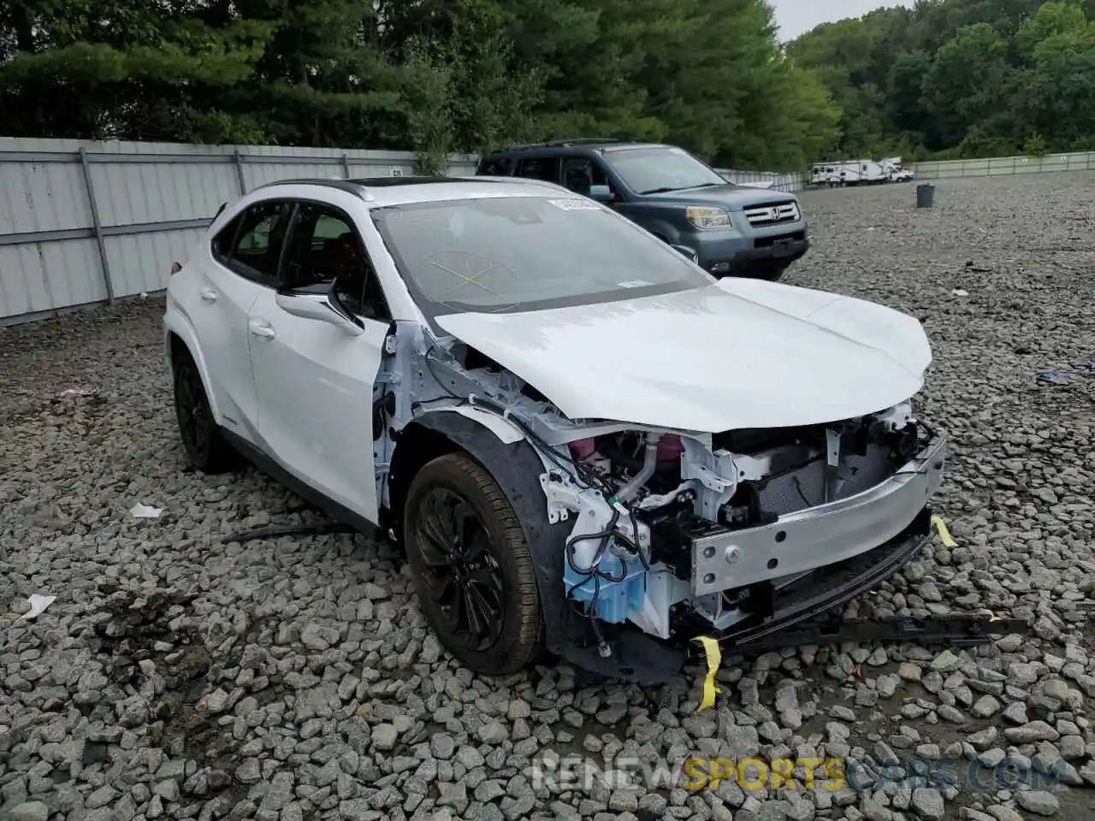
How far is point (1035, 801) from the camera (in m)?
2.535
